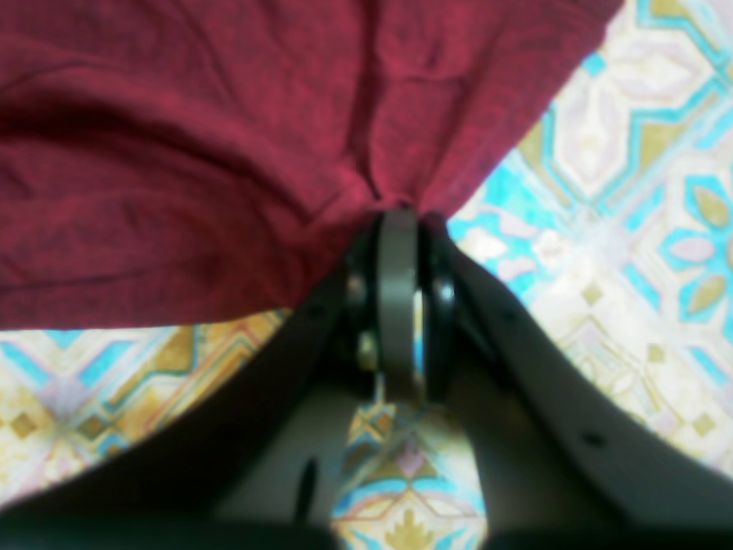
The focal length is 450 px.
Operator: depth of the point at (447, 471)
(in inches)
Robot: Its depth is about 6.2 inches.
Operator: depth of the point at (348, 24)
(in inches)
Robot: Its depth is about 5.6 inches.
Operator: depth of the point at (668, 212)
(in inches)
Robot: Its depth is about 6.0 inches.
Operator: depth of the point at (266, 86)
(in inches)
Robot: Its depth is about 5.6 inches.
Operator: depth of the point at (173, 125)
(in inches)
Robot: Its depth is about 5.4 inches.
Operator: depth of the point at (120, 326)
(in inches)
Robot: Its depth is about 5.9 inches.
